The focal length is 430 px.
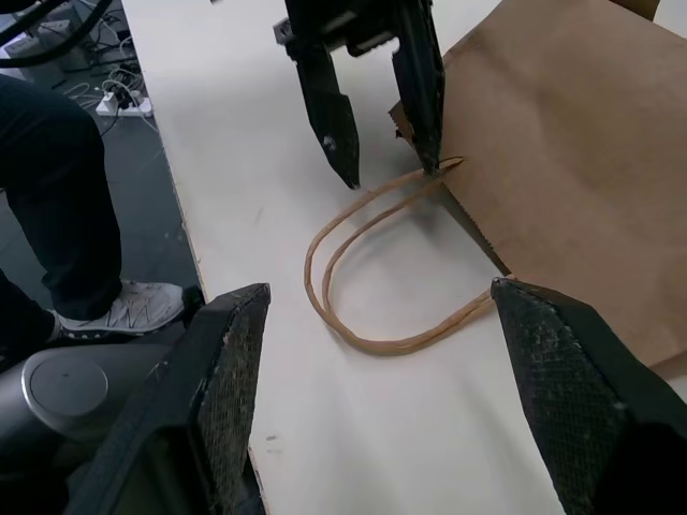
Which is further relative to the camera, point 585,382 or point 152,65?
point 152,65

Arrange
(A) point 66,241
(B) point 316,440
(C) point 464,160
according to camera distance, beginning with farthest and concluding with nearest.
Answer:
(A) point 66,241
(C) point 464,160
(B) point 316,440

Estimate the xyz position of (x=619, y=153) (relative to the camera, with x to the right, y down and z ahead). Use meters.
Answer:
(0.121, -0.045, 0.181)

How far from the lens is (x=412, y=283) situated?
0.221m

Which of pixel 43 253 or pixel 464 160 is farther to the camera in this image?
pixel 43 253

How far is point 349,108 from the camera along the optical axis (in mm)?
212

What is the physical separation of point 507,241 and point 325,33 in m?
0.137

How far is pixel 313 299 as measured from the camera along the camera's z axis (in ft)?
0.707

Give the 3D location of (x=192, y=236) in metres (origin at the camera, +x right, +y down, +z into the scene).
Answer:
(-0.091, -0.013, 0.263)

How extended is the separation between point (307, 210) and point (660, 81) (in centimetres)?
18.1

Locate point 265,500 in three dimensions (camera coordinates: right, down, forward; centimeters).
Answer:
(-3.0, 9.8, 16.9)

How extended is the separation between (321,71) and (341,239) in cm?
8.9

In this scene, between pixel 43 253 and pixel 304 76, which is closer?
pixel 304 76

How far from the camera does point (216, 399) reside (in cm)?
6.5

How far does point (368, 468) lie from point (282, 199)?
16.4 cm

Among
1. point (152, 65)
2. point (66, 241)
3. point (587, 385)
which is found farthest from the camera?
point (66, 241)

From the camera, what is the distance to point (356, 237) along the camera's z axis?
0.241 m

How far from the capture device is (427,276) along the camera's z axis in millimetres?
222

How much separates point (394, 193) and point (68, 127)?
27.37 inches

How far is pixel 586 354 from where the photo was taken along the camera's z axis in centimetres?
6.6

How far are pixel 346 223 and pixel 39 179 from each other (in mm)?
712

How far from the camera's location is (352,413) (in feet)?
0.612

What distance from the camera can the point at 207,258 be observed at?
9.85 inches
